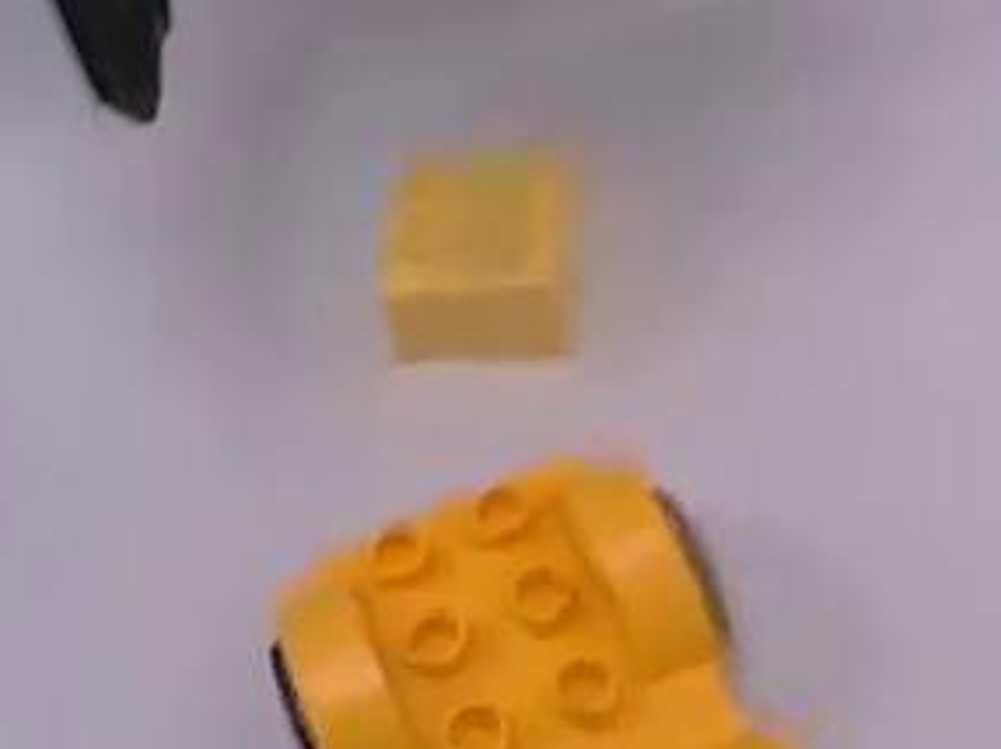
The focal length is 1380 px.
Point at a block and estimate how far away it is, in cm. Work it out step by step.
Location: (484, 232)
Edge pixels: (383, 255), (575, 255)
Size in the image = 575 - 383 = 192 px
True size ~ 3.4 cm
Distance from the camera = focal length * true size / size in the image = 1380 * 3.4 / 192 = 24.4 cm
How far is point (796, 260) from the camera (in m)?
0.258
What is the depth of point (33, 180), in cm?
31.2
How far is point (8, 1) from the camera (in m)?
0.361
